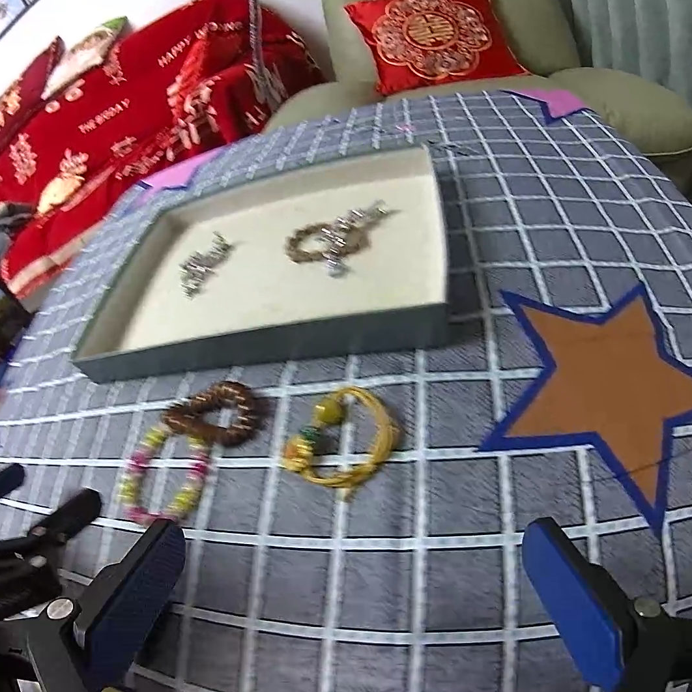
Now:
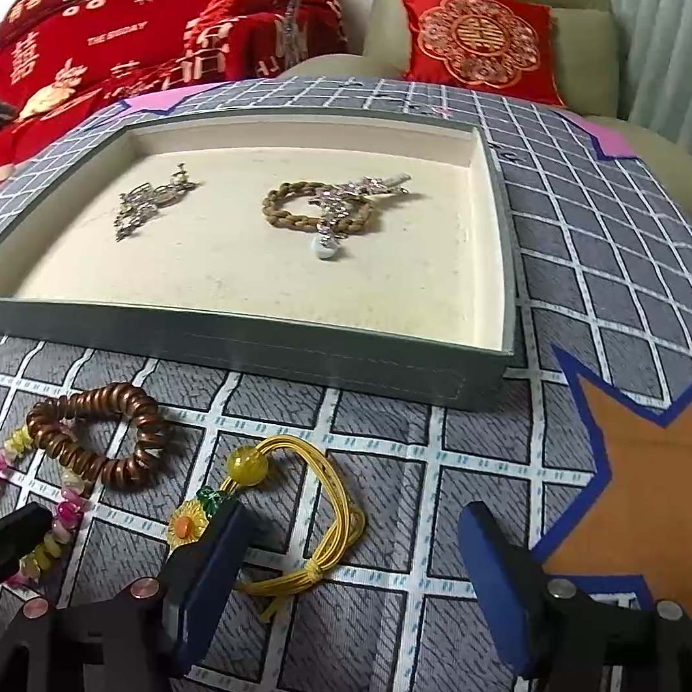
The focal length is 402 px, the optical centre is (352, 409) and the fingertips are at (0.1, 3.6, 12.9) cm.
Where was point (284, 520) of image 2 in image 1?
[336, 435]
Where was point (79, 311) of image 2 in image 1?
[178, 347]
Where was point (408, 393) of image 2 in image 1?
[399, 345]
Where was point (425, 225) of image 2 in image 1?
[399, 232]
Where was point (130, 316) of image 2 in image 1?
[216, 341]
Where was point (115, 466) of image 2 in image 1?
[230, 432]
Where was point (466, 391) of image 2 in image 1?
[432, 334]
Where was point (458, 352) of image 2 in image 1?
[411, 309]
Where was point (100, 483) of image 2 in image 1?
[218, 446]
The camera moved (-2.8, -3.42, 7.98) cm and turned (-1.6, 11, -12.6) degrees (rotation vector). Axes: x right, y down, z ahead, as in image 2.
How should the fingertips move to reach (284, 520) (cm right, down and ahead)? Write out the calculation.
Match in image 1: (336, 435)
Lens distortion: small
Without the rotation = (336, 435) rotated by (1.6, -11, 12.6) degrees = (254, 412)
Shift in y = 412 - 520 = -108 px
Pixels from centre = 412 - 409 = 3 px
Depth = (focal length × move down - pixels from centre × move ahead) / shift = (402 × (-3.42) - 3 × 7.98) / (-108) = (-1374.84 - 23.94) / (-108) = -1398.78 / (-108) = 13.0 cm
Right of the camera ≈ -2.3 cm
Down from the camera ≈ 3.7 cm
From the fingertips = (right, down, depth) - fingertips = (-2.3, 3.7, 13.0) - (0.1, 3.6, 12.9) = (-2.4, 0.1, 0.1) cm
Would closing now pinch that exact spot? maybe
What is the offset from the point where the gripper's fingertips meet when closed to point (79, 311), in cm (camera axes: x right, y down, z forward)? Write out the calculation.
Match in image 1: (178, 347)
Lens distortion: too large to triangulate
Estimated depth ≈ 13.0 cm
Right of the camera ≈ -10.9 cm
Down from the camera ≈ -3.9 cm
From the fingertips = (right, down, depth) - fingertips = (-10.9, -3.9, 13.0) - (0.1, 3.6, 12.9) = (-11.0, -7.5, 0.1) cm
Would closing now pinch that exact spot? no
